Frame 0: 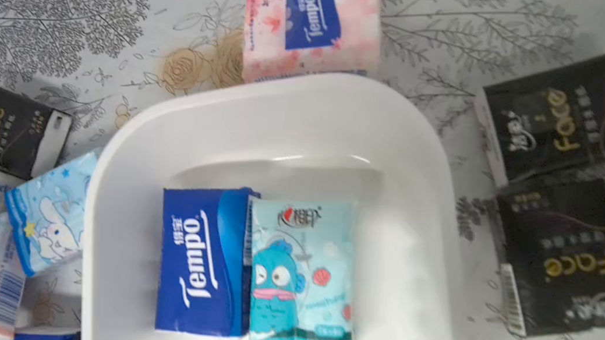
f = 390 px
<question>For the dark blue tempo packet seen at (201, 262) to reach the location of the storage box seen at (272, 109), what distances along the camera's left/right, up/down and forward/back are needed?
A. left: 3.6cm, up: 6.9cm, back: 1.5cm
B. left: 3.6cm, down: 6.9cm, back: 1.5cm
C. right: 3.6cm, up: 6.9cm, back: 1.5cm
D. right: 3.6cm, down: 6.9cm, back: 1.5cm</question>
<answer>C.</answer>
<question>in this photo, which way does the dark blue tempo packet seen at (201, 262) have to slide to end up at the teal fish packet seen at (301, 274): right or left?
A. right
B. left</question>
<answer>A.</answer>
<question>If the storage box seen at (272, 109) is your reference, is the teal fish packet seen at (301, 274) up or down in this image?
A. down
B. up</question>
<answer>A.</answer>
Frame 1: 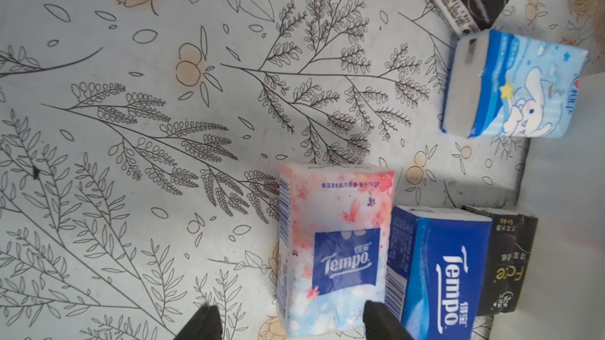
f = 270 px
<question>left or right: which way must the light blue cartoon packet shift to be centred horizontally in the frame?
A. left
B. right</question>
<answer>A.</answer>
